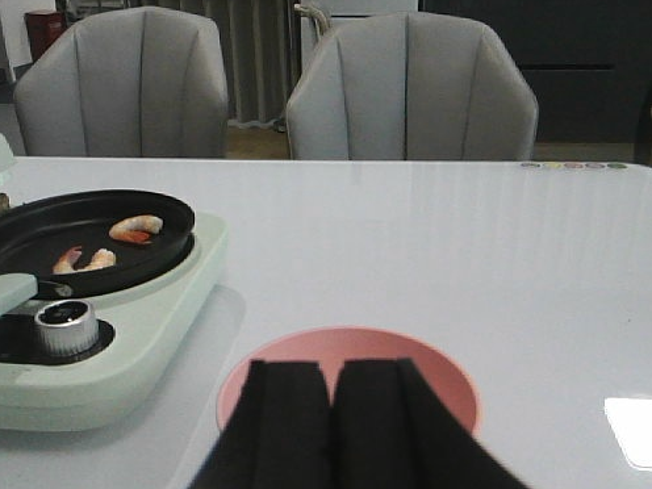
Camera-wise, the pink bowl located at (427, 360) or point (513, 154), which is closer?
The pink bowl located at (427, 360), it seems.
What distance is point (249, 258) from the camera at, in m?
It's about 0.634 m away.
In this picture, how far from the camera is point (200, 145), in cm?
Roughly 140.8 cm.
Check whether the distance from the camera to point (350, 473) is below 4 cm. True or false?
False
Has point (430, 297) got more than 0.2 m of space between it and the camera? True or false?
True
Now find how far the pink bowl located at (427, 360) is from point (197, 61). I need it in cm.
117.4 cm or so.
